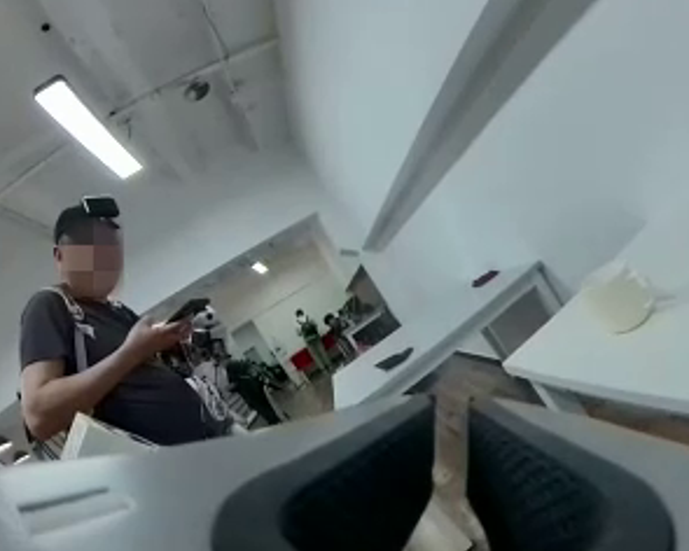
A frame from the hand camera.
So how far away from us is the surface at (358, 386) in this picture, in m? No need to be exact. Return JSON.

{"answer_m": 1.44}

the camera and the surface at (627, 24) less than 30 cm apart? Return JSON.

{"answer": false}

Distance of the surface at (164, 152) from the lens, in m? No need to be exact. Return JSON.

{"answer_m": 3.53}

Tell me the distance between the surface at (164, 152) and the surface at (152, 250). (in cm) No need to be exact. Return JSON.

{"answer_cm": 109}

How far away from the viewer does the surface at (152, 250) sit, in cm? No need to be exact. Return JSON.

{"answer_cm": 398}

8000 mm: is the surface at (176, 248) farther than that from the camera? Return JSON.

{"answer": false}

